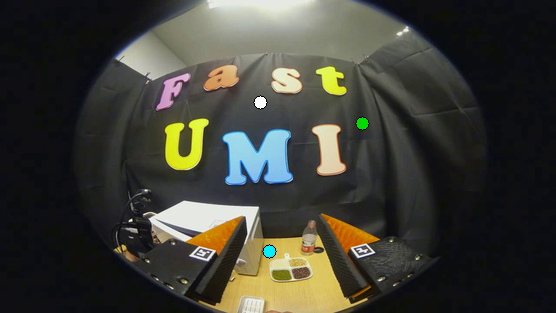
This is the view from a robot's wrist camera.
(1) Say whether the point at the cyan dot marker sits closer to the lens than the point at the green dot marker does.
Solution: yes
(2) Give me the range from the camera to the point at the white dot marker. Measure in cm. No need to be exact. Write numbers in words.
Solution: sixty-eight centimetres
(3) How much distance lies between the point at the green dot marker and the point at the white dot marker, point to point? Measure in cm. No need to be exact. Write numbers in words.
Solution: fifty-nine centimetres
